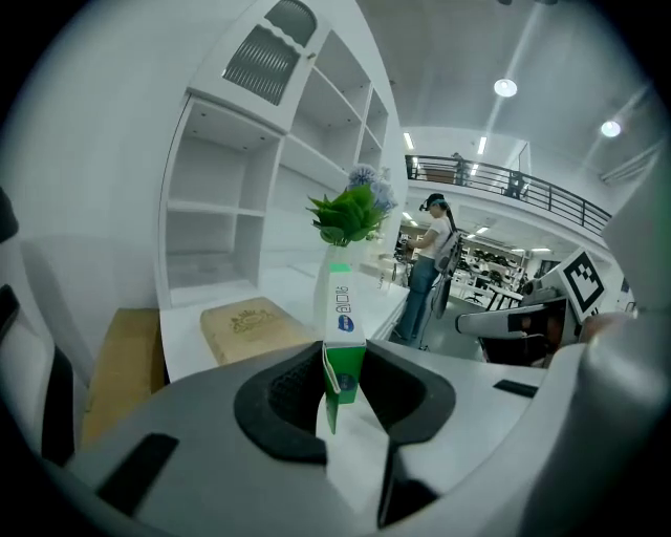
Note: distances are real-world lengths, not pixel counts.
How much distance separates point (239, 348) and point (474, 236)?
5.24 m

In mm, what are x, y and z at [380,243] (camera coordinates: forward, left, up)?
(1867, -529, 280)

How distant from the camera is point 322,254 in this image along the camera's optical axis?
1.09 metres

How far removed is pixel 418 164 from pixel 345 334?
546.4 cm

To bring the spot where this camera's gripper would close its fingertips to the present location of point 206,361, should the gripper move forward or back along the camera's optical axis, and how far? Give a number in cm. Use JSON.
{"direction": "forward", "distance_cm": 9.0}

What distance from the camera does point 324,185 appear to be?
0.92 metres

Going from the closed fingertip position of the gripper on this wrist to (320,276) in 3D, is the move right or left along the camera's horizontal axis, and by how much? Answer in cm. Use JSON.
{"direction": "left", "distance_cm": 4.1}

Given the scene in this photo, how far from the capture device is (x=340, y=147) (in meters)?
0.72

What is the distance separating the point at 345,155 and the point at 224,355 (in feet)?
2.93

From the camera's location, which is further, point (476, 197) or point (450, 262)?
point (476, 197)

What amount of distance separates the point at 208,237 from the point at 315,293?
501mm

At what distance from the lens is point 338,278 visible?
128 mm

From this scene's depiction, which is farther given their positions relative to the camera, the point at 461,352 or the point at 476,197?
the point at 476,197

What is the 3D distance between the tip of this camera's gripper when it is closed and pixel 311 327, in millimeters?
292

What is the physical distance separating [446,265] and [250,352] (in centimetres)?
171.7

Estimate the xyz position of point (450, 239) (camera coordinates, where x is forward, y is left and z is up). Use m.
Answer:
(1.375, -1.138, 0.273)

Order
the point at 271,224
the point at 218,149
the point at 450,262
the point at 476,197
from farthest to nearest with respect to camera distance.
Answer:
the point at 476,197, the point at 450,262, the point at 271,224, the point at 218,149

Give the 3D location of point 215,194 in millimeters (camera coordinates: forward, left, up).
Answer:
(460, 434, 260)

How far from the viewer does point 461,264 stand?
11.904 ft

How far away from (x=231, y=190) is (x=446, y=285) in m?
1.87

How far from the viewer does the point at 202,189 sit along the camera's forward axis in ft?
1.37

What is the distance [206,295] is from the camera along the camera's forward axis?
376mm

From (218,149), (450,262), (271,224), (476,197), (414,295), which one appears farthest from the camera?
(476,197)

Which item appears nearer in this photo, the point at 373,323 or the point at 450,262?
the point at 373,323

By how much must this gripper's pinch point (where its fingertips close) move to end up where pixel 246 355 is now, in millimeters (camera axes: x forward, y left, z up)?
(94, 143, -80)

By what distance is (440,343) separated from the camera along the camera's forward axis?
1661 mm

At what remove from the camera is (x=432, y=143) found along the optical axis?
358.2 centimetres
